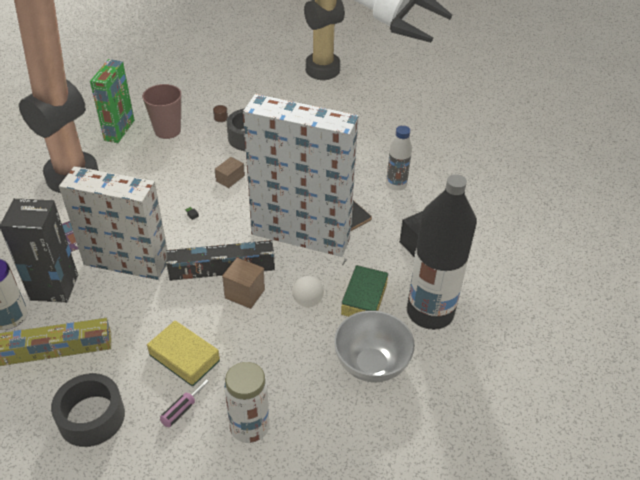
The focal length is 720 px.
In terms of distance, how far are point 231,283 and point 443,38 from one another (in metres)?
1.082

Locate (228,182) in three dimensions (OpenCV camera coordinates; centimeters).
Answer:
(-19.4, -12.2, 153.2)

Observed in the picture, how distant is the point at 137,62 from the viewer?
188.7 cm

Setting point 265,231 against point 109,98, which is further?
point 109,98

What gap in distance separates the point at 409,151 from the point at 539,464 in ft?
2.177

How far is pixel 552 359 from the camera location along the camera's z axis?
124.8cm

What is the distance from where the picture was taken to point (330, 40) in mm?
1788

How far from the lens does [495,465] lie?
43.55 inches

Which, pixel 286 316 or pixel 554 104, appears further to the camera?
pixel 554 104

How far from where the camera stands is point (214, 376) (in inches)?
47.62

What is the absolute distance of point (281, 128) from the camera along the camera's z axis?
4.050 ft

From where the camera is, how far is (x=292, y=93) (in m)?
1.801

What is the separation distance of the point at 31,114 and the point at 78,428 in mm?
642

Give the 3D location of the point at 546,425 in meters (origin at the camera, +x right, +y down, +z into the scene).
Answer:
(0.362, 0.297, 1.157)

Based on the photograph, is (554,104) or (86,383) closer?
(86,383)

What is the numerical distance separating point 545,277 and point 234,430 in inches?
26.12

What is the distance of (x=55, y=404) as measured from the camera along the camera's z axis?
3.646ft

